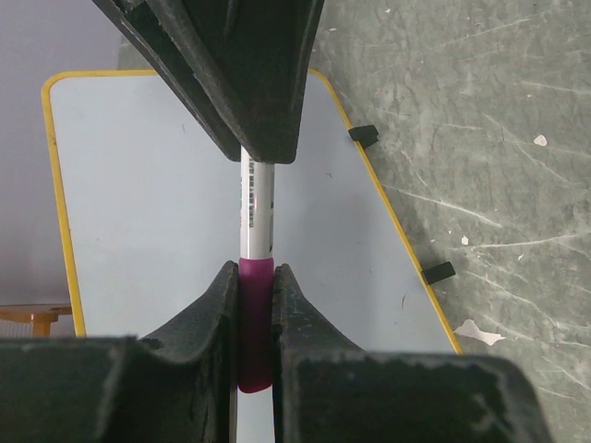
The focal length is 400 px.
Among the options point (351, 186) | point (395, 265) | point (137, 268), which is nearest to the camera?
point (137, 268)

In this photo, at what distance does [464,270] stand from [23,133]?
2.037 feet

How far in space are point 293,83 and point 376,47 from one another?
38.5 cm

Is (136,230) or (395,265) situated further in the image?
(395,265)

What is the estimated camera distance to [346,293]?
327 millimetres

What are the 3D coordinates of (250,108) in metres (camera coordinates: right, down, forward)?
(-0.012, -0.029, 0.102)

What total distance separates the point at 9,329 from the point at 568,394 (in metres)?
0.611

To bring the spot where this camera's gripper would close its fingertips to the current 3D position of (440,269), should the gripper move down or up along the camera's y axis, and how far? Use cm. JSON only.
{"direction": "down", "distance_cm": 2.3}

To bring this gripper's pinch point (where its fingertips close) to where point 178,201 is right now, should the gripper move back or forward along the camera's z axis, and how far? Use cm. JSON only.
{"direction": "forward", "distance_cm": 16.0}

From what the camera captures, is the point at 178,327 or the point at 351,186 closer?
the point at 178,327

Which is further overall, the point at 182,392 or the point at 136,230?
the point at 136,230

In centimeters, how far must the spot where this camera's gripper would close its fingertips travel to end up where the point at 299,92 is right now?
6.8

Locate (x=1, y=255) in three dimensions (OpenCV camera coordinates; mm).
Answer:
(-419, 48, 545)

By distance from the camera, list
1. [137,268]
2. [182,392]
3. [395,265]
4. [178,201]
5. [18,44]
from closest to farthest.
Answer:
[182,392] → [137,268] → [178,201] → [395,265] → [18,44]

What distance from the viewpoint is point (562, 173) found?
13.50 inches

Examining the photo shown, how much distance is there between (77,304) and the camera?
251 mm

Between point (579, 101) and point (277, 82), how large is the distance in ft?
1.145

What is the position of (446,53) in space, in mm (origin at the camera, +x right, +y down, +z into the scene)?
(152, -169, 406)

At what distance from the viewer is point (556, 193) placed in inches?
13.50

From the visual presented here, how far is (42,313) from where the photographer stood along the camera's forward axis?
43.2cm

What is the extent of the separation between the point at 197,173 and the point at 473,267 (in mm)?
259

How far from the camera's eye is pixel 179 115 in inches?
13.66

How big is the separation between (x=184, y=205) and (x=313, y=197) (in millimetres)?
116

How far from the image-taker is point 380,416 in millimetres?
31

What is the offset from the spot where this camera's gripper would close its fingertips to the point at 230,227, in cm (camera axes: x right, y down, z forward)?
(-3.9, -1.4, 16.6)

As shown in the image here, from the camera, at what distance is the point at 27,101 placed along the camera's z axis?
577 millimetres

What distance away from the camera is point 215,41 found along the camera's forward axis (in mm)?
94
